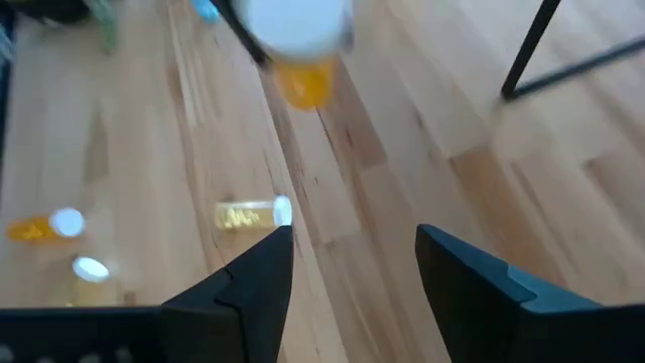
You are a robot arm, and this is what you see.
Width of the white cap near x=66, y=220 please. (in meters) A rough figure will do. Around 0.03 meters across.
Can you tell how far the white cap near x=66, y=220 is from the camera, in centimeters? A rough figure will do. The depth is 31 centimeters.
